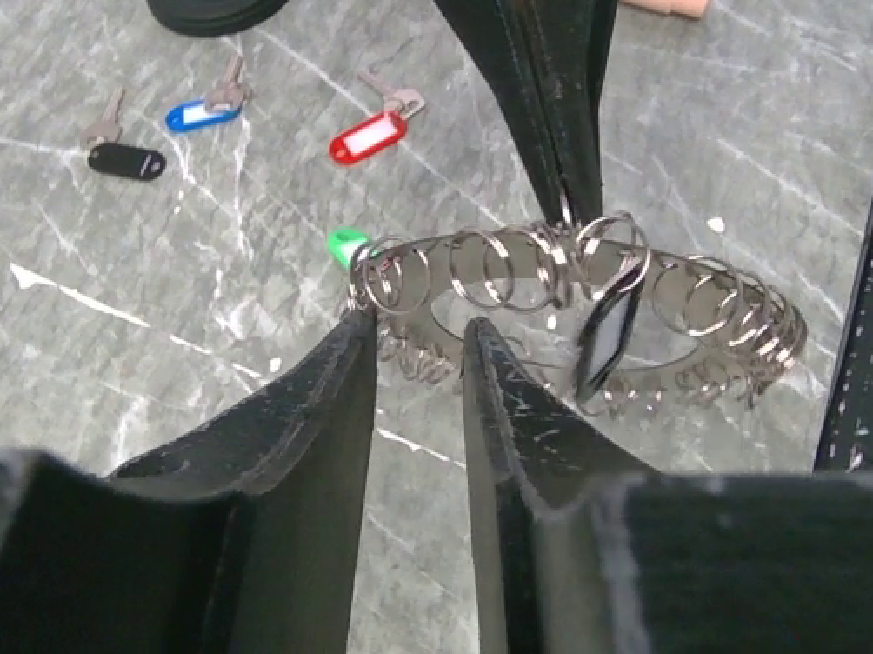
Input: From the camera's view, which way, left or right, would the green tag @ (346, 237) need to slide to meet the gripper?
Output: right
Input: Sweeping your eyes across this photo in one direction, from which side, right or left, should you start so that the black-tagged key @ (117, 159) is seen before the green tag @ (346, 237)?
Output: left
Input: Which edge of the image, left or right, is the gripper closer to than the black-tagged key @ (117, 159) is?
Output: right
